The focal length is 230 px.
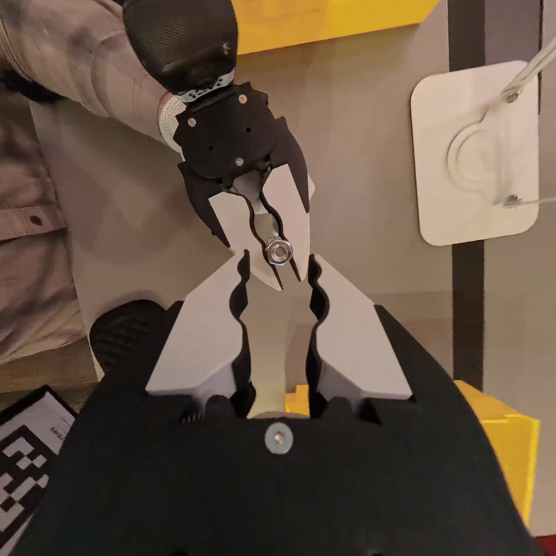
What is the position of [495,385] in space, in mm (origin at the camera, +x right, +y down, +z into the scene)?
(351, 172, 375)

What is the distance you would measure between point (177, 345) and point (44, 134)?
0.44 metres

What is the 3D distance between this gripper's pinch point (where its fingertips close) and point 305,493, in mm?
123

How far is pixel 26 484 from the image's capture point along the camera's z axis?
47.4 cm

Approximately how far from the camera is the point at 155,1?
8.6 cm

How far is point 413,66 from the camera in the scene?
0.31m

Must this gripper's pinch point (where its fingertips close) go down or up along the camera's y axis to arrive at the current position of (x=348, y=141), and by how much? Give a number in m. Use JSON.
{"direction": "up", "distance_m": 0.176}

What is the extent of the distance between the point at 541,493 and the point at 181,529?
0.68m

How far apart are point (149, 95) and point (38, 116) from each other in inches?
9.32

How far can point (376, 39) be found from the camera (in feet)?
1.01

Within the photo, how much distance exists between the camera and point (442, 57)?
1.022ft

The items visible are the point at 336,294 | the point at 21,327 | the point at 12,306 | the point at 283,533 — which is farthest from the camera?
the point at 21,327

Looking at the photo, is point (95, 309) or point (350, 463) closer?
point (350, 463)

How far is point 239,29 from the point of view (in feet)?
0.88

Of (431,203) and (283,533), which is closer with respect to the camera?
(283,533)

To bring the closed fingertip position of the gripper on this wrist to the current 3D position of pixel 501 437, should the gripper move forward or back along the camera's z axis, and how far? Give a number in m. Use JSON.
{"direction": "forward", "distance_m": 0.159}

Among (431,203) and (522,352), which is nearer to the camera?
(431,203)

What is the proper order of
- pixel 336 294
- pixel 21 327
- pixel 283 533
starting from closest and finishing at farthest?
pixel 283 533, pixel 336 294, pixel 21 327

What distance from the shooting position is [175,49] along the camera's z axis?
0.09 metres

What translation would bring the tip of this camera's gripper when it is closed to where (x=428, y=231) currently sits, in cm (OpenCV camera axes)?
(21.8, -5.3, 18.7)

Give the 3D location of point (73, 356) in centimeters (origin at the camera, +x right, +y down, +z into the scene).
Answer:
(-116.4, 44.8, 132.9)

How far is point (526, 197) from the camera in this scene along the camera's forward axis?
1.087 ft

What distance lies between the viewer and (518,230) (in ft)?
1.11

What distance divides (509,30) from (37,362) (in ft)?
7.00

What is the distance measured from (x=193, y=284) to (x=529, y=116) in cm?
52.5

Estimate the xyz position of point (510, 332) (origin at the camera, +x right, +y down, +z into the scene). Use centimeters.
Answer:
(36.1, 8.5, 36.3)

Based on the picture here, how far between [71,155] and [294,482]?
461mm
